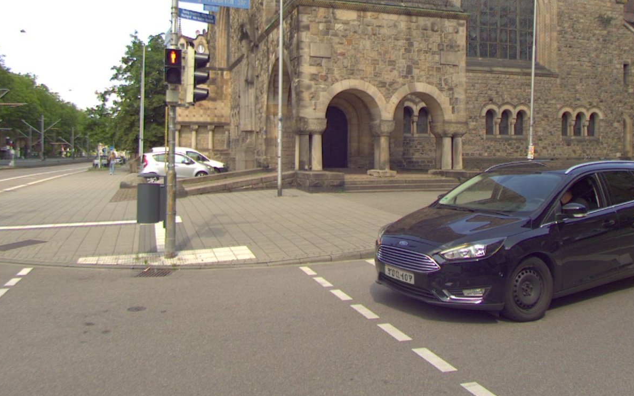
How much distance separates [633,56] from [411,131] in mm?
16984

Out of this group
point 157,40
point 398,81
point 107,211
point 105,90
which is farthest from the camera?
point 105,90

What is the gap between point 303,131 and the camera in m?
19.0

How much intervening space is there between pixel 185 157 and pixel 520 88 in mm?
19070

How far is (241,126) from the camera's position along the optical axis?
1062 inches

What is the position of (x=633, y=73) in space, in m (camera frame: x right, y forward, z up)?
(20.34, 34.09, 7.70)

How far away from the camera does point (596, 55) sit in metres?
31.7

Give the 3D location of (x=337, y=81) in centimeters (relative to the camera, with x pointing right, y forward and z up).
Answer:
(77, 1923, 414)

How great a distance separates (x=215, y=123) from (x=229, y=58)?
414cm

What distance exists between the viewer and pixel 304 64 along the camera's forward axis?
18757 millimetres

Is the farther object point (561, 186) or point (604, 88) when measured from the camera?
point (604, 88)

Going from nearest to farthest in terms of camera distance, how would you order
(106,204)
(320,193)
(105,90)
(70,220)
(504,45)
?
1. (70,220)
2. (106,204)
3. (320,193)
4. (504,45)
5. (105,90)

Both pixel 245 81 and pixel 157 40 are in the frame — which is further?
pixel 157 40

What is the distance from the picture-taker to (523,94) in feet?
99.2

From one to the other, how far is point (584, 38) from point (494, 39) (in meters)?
5.92

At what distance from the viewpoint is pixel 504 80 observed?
29.9 metres

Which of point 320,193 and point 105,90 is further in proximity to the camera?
point 105,90

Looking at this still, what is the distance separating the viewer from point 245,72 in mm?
25893

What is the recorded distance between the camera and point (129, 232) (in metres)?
10.5

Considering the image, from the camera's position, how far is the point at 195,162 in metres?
25.5

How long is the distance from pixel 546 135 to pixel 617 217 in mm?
27331

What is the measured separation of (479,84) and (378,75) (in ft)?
39.0

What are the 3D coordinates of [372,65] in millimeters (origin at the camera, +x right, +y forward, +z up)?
(2104, 19623, 4802)
